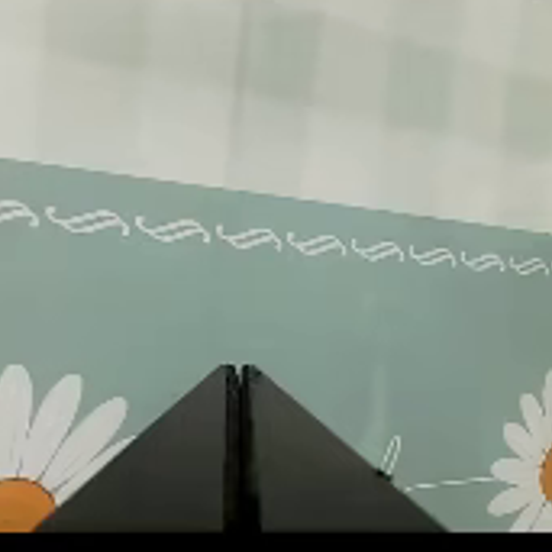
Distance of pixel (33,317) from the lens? I'd estimate 27.2 cm.
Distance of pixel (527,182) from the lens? I'd estimate 40.7 cm.
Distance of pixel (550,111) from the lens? I'd estimate 41.0 cm.
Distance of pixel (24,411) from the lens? I'd estimate 27.2 cm.
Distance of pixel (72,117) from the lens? I'd estimate 27.4 cm.
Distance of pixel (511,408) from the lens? I'd estimate 41.4 cm.
